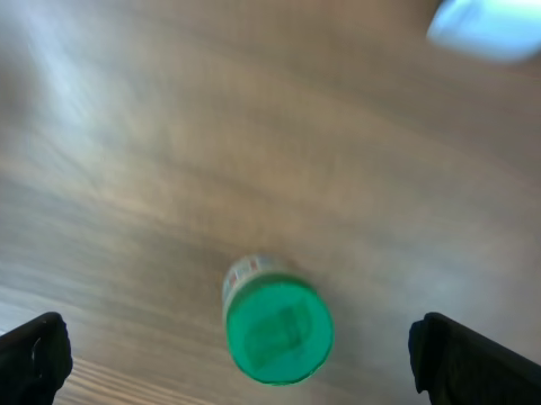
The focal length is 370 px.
What's the distance from my viewpoint to pixel 525,178, in cm?
Answer: 34.0 cm, roughly.
What's the distance from my viewpoint to pixel 298,69, in cm?
Answer: 30.4 cm, roughly.
What's the distance from my viewpoint to pixel 183,323, in cm?
Answer: 30.1 cm, roughly.
What's the distance from my viewpoint to pixel 334,285, in cm?
Answer: 31.8 cm, roughly.
What's the distance from my viewpoint to pixel 247,73, in cm?
Answer: 29.9 cm, roughly.
